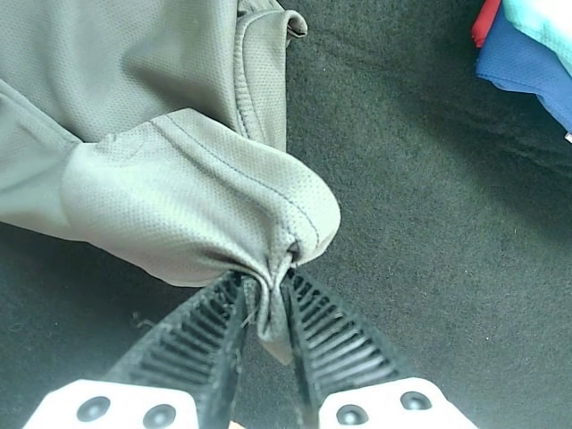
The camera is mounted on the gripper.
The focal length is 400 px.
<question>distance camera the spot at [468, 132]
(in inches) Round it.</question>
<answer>about 9 inches</answer>
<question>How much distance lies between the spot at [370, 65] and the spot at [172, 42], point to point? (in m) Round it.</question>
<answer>about 0.11 metres</answer>
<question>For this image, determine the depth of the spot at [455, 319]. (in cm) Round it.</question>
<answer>about 24 centimetres</answer>
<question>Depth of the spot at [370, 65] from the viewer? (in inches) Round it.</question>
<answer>about 9 inches</answer>
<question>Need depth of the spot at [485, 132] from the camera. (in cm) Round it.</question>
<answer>about 24 centimetres</answer>
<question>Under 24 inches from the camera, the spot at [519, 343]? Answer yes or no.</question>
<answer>yes</answer>
